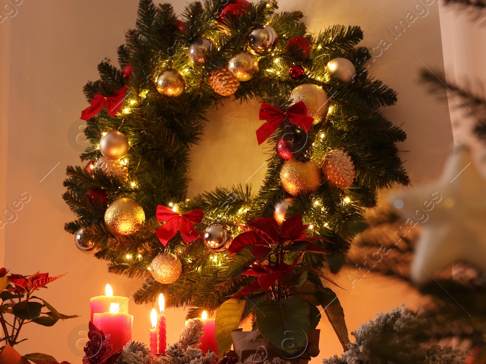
the poinsettia plant at column 279, row 285 width estimate: 0.21 m
depth order the christmas wreath vs the poinsettia plant at column 279, row 285 - farther: the christmas wreath
proximity winner the lit candle at column 162, row 326 vs the plant pot at column 267, row 350: the plant pot
